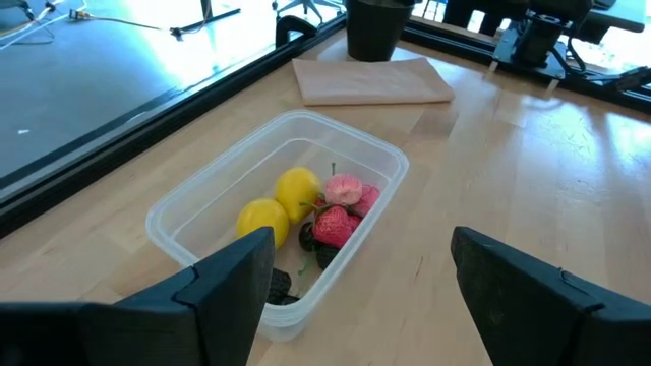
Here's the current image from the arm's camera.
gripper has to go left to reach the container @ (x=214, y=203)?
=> yes
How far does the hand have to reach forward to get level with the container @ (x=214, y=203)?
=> 0.127m
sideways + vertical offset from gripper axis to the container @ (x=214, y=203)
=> left by 0.095m, down by 0.040m
